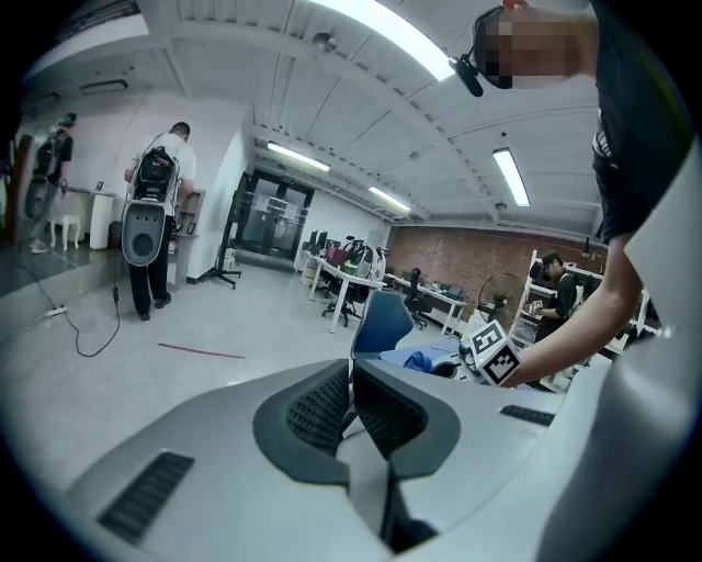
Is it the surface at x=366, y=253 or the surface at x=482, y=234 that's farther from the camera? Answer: surface at x=482, y=234
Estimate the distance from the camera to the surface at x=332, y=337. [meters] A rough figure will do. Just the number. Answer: 2.0
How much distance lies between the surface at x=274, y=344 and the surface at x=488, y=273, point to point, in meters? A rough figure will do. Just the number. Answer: 4.2
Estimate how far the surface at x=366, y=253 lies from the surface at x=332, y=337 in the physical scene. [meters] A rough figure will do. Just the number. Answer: 1.1
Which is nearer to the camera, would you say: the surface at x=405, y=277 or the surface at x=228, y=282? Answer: surface at x=228, y=282
